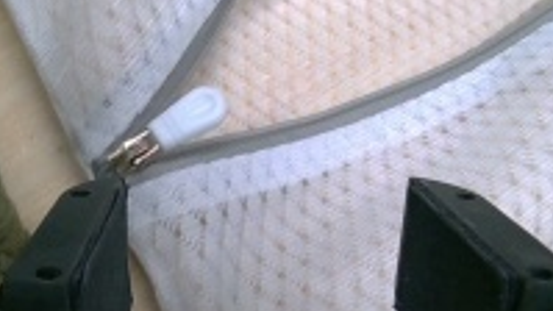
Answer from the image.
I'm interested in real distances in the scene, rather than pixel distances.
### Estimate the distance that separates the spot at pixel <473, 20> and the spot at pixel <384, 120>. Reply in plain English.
Best guess: 4.7 centimetres.

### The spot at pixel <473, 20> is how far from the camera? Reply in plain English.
19.4 centimetres or so.

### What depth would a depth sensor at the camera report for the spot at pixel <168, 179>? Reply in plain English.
I'd estimate 14.9 centimetres.

